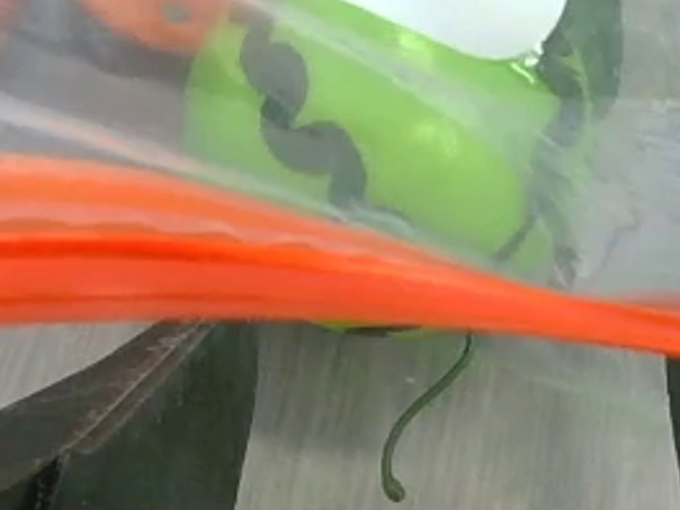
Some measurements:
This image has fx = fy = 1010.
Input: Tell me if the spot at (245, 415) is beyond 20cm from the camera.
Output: No
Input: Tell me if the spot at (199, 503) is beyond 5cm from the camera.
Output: Yes
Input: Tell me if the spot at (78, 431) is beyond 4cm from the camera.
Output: Yes
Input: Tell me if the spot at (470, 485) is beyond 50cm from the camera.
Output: No
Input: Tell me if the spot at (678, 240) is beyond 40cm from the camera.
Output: No
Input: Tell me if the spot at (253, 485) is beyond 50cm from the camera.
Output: No
